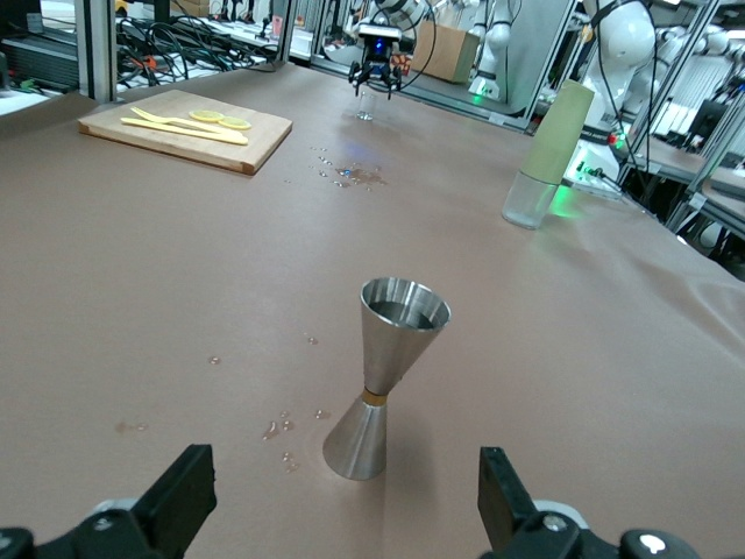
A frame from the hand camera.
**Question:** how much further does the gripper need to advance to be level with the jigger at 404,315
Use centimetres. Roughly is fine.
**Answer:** 9 cm

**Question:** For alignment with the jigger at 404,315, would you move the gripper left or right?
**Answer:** right

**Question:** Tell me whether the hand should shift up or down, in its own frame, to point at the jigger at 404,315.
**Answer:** up

